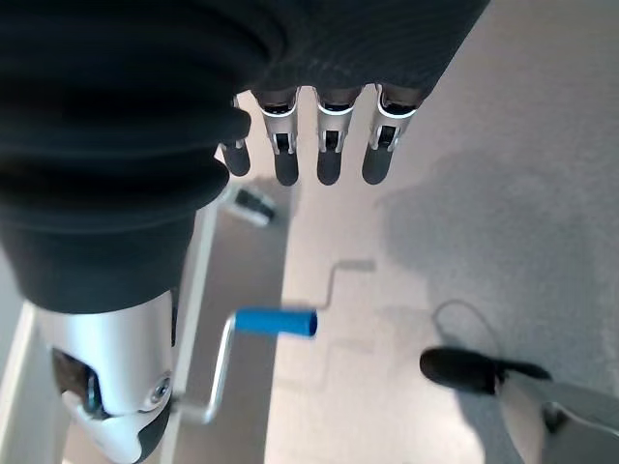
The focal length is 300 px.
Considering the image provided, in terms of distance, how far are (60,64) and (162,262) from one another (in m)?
0.099

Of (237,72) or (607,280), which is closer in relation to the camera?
(237,72)

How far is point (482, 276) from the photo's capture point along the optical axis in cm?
57.6

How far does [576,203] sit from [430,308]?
1.054 feet

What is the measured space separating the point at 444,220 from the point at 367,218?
152mm

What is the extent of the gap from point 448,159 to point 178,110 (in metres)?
0.677

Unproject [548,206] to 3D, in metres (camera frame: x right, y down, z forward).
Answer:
(0.470, -0.075, 0.566)

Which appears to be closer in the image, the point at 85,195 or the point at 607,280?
the point at 85,195

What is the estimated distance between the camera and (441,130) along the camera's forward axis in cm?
65.6

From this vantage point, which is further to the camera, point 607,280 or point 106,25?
point 607,280

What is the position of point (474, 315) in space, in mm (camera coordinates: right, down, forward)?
(332, 128, 567)

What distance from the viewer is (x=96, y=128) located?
86mm

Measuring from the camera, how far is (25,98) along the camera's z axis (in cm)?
7.9

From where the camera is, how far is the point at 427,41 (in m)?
0.100

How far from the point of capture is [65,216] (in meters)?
0.103

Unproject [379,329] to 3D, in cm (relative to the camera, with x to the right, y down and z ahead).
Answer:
(17.0, 16.5, 61.2)

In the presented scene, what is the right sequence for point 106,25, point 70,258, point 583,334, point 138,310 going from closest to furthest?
point 106,25
point 70,258
point 138,310
point 583,334

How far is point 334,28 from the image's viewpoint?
74mm

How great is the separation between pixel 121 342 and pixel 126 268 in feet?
0.226

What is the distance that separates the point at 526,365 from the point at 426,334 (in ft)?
0.541

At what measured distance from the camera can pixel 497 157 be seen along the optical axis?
24.02 inches

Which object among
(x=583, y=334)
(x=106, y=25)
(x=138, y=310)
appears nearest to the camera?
(x=106, y=25)

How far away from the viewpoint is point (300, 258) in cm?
69.7
